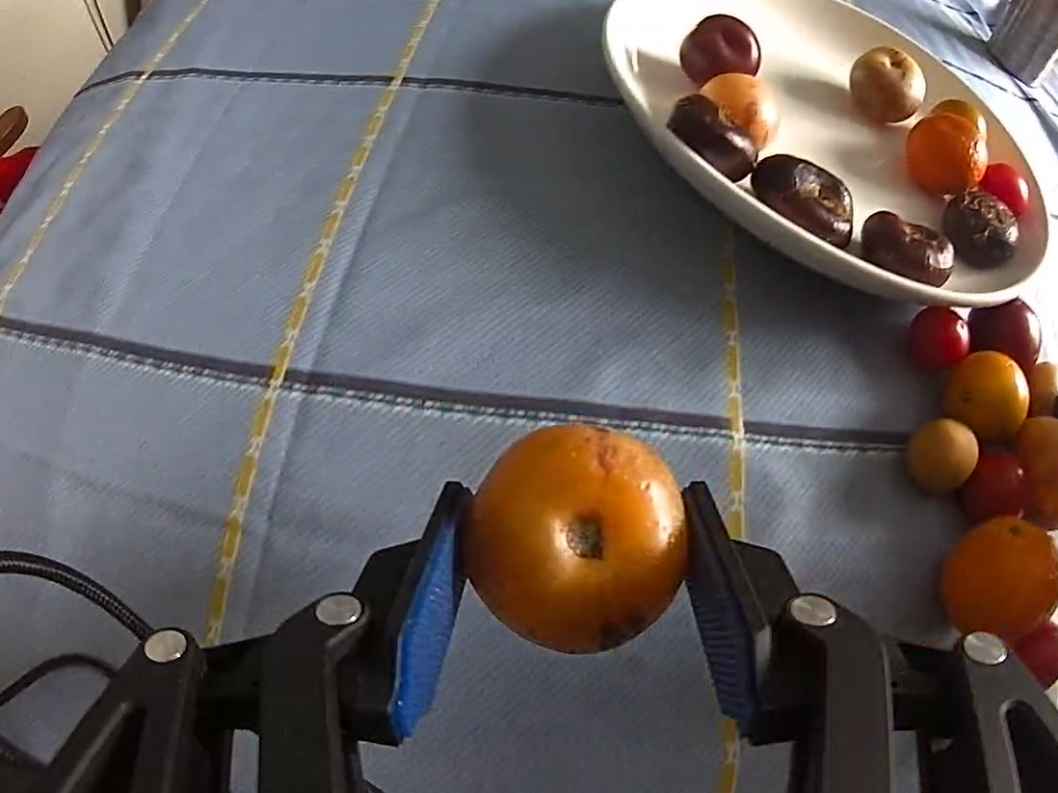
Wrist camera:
If you faced the camera, which of your ears, right or left, would be farther from the white plate at (809,33)?
Right
Suppose another picture is butted against this photo's left edge. Is the white plate at (809,33) nearer that shared border than the opposite edge?
No
